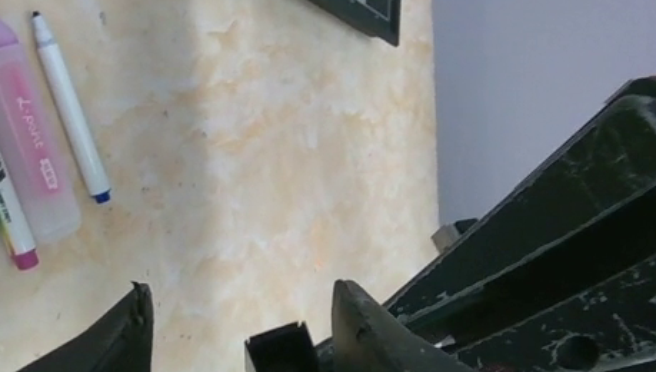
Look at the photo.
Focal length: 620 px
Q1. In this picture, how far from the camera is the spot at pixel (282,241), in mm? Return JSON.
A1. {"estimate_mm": 395}

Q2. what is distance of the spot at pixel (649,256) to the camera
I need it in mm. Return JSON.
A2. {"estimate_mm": 151}

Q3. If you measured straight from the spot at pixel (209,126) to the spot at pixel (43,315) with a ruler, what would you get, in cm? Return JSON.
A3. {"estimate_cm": 13.7}

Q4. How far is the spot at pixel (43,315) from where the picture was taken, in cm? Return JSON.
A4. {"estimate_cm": 25.0}

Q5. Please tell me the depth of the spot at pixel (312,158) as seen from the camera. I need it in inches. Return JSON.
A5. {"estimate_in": 16.7}

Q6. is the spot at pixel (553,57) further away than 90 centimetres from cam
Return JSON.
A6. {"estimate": false}

